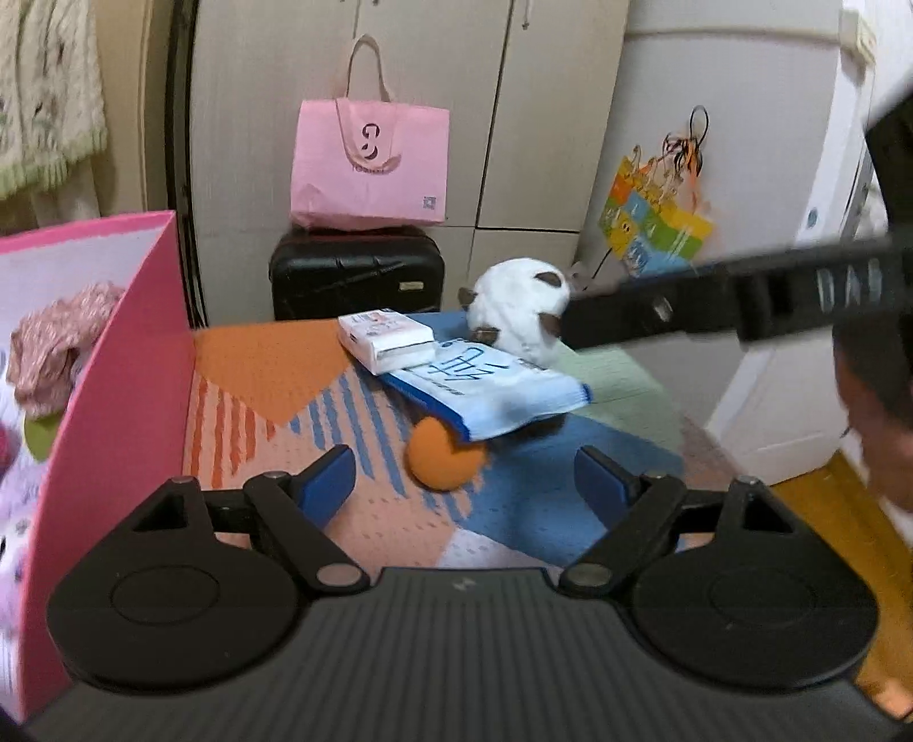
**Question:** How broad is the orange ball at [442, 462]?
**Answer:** 37mm

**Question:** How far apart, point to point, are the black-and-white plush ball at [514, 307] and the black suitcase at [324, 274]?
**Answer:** 589mm

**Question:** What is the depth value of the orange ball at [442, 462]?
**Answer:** 201mm

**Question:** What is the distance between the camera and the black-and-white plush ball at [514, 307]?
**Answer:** 269mm

